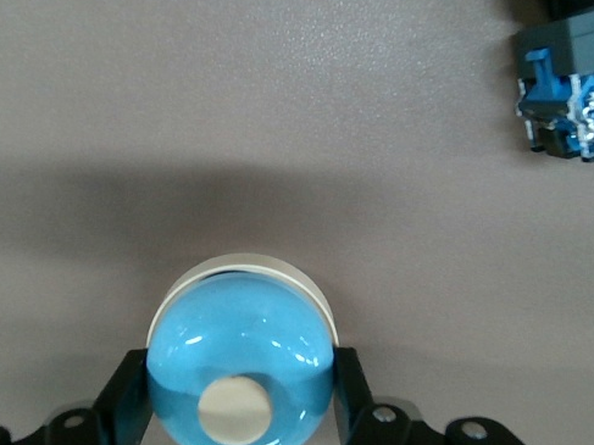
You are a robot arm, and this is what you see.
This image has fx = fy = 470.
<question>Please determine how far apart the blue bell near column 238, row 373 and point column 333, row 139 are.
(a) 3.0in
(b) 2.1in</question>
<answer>a</answer>
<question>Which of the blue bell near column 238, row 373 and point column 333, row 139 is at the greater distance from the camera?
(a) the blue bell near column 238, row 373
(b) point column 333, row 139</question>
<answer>b</answer>
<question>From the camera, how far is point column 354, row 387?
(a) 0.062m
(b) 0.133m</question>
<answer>b</answer>
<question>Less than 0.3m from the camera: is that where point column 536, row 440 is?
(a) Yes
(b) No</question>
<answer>a</answer>
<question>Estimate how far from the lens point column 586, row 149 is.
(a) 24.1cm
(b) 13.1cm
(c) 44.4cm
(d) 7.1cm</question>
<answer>b</answer>
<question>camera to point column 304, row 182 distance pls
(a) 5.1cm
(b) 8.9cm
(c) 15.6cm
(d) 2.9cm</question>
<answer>c</answer>
